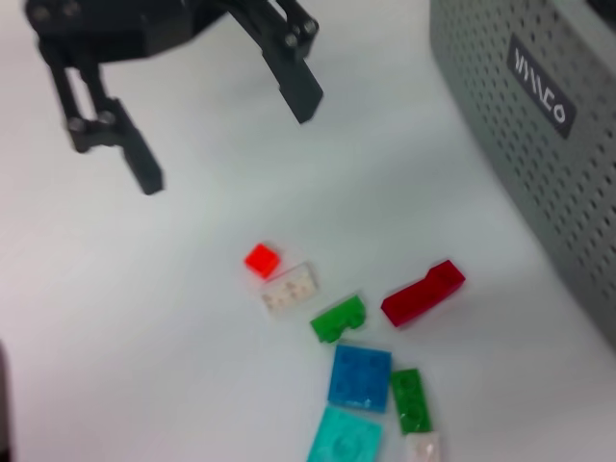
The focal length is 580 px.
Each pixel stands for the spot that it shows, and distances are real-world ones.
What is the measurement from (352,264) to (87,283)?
0.169 m

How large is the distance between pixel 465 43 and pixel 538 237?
0.117 metres

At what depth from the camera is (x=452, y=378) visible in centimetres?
31.8

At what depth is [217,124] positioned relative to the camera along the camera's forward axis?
0.423 meters

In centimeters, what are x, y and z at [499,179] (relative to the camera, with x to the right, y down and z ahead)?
(11.3, -3.3, 35.6)

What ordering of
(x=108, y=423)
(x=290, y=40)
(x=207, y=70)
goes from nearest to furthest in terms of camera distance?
(x=290, y=40) < (x=108, y=423) < (x=207, y=70)

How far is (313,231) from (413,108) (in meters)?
0.117

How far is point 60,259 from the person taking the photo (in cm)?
38.4

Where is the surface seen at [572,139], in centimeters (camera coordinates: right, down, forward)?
(11.4, -4.2, 26.0)

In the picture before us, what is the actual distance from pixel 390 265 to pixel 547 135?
11.9 centimetres

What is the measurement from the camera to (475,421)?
0.306 meters

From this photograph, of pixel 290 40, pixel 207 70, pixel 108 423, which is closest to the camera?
pixel 290 40

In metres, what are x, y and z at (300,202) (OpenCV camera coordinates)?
(-0.009, -0.021, 0.383)

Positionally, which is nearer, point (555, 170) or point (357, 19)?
point (555, 170)

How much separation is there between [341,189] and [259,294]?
3.50 inches

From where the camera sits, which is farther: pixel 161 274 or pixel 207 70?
pixel 207 70

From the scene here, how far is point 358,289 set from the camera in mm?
349

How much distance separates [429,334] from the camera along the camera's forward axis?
33.1 centimetres

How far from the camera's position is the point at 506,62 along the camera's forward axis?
291 mm

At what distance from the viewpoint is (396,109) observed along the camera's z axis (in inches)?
16.14

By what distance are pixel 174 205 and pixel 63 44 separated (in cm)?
18.4

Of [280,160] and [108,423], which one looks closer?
[108,423]

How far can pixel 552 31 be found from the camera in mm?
242
